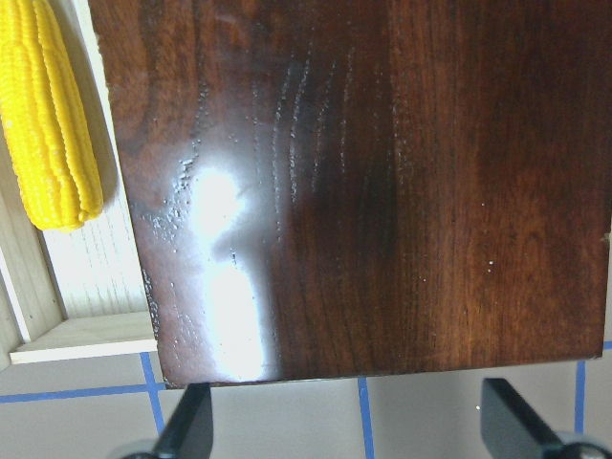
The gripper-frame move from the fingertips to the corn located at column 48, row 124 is 0.18 m to the left, 0.11 m up and 0.13 m forward.
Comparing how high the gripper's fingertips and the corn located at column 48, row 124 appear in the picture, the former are lower.
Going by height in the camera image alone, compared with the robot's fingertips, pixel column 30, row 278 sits higher.
